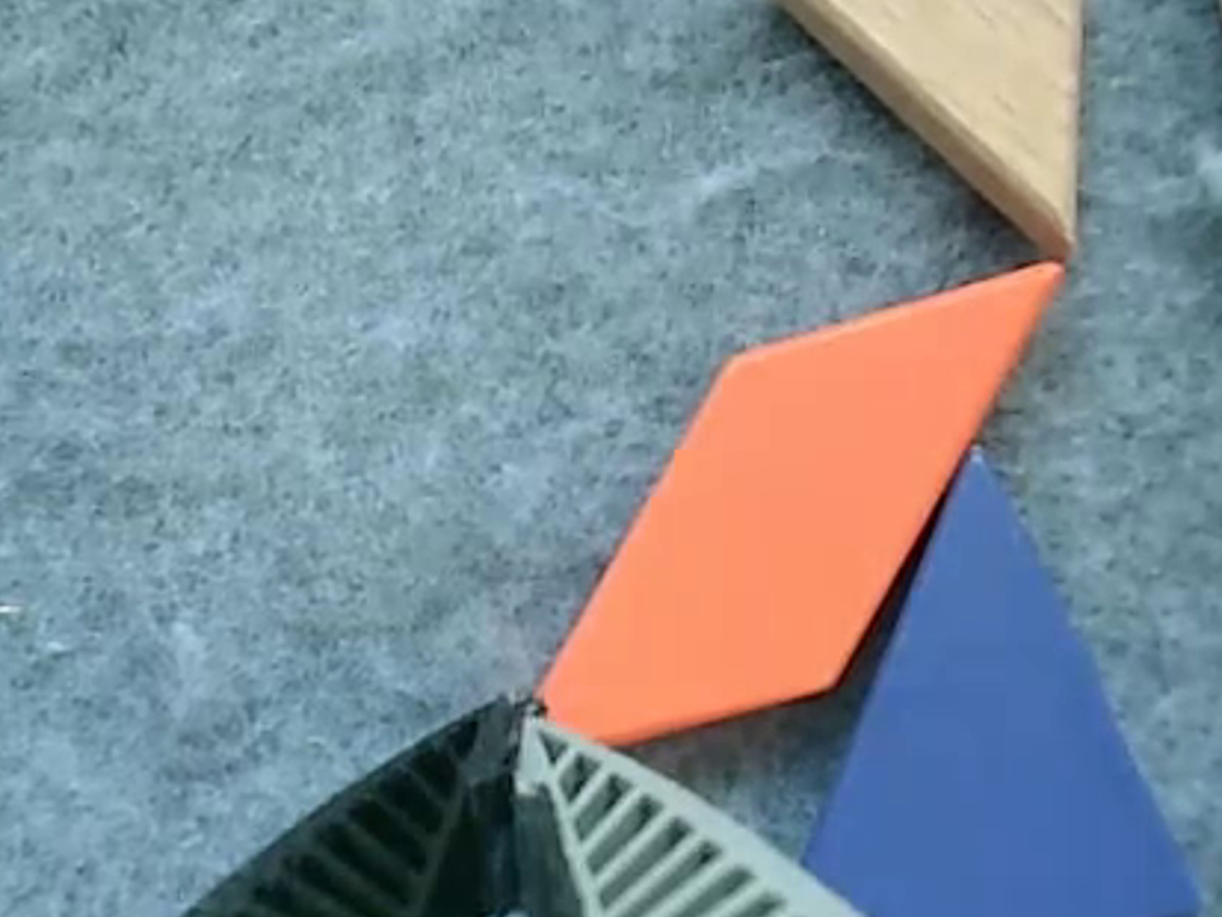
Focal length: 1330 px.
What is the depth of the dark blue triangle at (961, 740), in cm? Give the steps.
Physical size ≈ 2.7 cm
Endpoints: (830, 801), (1096, 678)
Apparent size = √((1096 - 830)² + (801 - 678)²) = 293 px
Distance = focal length × physical size / apparent size = 1330 × 2.7 / 293 = 12.3 cm
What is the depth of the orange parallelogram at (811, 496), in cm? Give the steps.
Physical size ≈ 2.5 cm
Endpoints: (691, 427), (907, 551)
Apparent size = √((907 - 691)² + (551 - 427)²) = 249 px
Distance = focal length × physical size / apparent size = 1330 × 2.5 / 249 = 13.4 cm
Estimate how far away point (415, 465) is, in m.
0.151
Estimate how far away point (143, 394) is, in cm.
15.9
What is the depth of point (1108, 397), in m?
0.137
